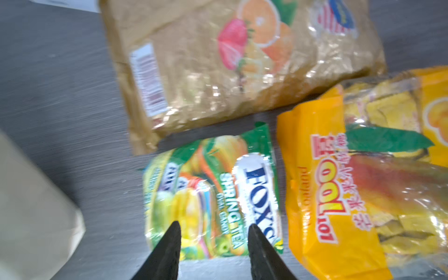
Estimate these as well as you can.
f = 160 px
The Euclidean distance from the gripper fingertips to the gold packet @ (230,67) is 12 cm.
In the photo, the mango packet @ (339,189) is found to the right of the gripper.
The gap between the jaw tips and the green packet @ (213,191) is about 6 cm.
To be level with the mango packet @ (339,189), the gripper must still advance 3 cm.
